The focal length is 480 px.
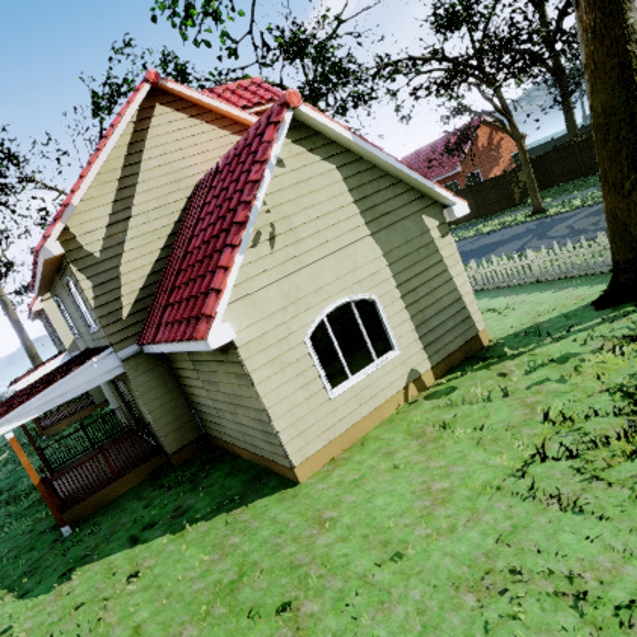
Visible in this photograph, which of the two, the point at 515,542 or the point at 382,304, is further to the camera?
the point at 382,304

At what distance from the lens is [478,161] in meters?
43.9

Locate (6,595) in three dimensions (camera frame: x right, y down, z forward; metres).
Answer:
(-6.42, 5.70, 9.57)

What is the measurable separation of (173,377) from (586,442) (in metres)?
9.65

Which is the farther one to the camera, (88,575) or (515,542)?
(88,575)

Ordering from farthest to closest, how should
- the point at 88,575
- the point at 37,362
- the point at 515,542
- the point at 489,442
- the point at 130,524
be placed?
the point at 37,362 → the point at 130,524 → the point at 88,575 → the point at 489,442 → the point at 515,542

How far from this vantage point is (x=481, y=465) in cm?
729

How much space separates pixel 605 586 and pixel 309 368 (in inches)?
222

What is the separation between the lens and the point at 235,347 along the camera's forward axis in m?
8.48

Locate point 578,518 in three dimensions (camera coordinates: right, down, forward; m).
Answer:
(2.98, 2.30, 5.63)

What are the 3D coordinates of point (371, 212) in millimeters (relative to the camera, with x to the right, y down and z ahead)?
(1092, -2216, 10293)

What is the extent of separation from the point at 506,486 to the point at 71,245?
35.4 ft

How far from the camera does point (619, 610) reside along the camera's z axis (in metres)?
4.44

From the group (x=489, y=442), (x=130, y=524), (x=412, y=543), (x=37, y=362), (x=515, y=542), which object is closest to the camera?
(x=515, y=542)

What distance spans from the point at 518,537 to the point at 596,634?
1404 mm

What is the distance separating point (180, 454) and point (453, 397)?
7.33 meters

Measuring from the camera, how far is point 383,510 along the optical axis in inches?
283

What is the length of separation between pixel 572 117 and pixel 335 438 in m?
44.0

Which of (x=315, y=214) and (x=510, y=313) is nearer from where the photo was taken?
(x=315, y=214)

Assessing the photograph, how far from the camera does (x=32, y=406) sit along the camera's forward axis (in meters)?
11.0

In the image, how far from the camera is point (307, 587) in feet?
20.6

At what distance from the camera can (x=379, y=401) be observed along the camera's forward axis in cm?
1003

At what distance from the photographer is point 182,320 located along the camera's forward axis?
945 centimetres
